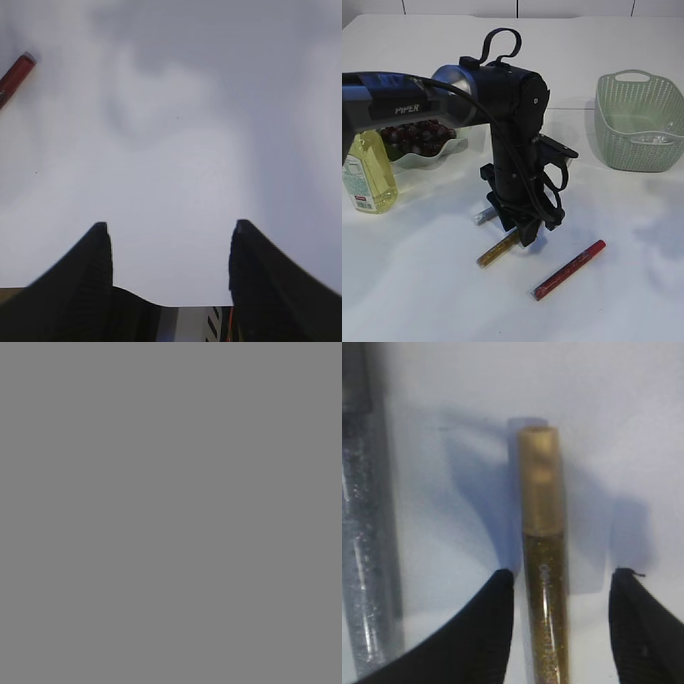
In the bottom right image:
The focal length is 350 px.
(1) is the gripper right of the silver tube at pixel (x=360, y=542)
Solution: yes
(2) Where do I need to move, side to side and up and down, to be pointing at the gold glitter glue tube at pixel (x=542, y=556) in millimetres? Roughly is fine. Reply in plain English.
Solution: In the plane at right angles to the fingers, the tool must move to align with the gold glitter glue tube at pixel (x=542, y=556) by 6 mm left and 17 mm up.
